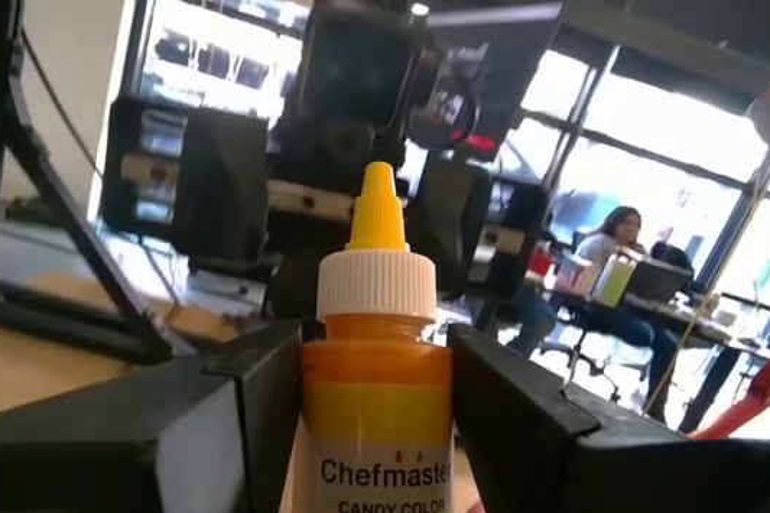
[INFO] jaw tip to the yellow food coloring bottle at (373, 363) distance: 2.2 centimetres
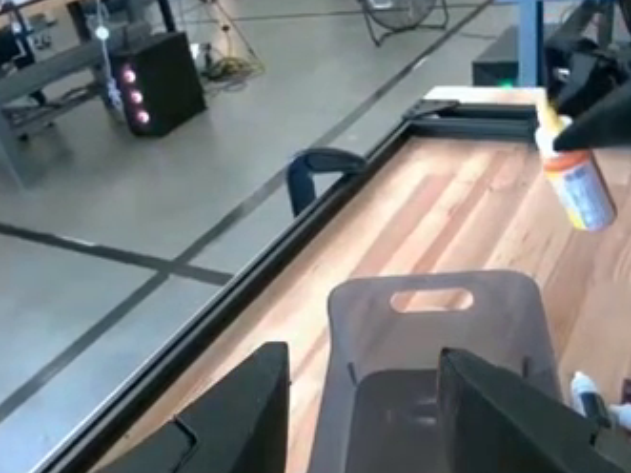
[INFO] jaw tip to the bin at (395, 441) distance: 31.9 centimetres
